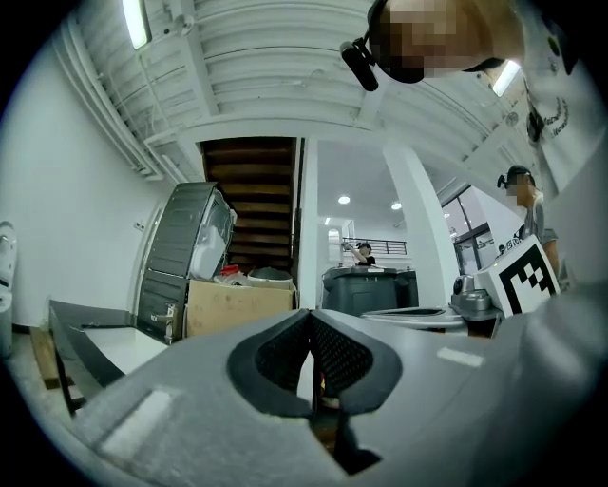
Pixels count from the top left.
Depth of the surface at (279, 214) minus depth of the surface at (203, 136)? Approximately 88.3 cm.
need distance the surface at (388, 274) to the surface at (203, 136) Somewhere around 225.6 cm.
depth of the surface at (373, 333) I'd say 6.2 cm.
How far does the camera sit from the surface at (243, 263)? 259.4 cm from the camera.
